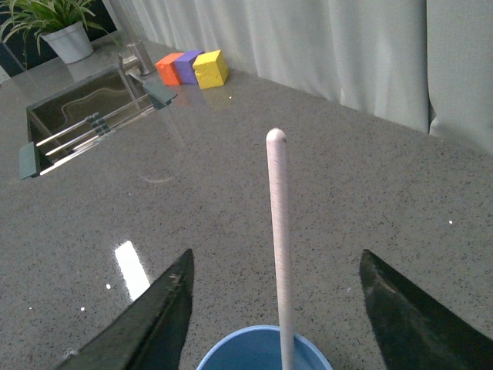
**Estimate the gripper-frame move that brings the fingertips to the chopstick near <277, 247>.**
right: 0.6 centimetres; down: 2.1 centimetres; forward: 3.0 centimetres

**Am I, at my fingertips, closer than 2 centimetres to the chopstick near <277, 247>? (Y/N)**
N

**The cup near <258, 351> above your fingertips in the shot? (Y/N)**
N

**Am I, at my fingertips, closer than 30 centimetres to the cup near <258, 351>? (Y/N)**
Y

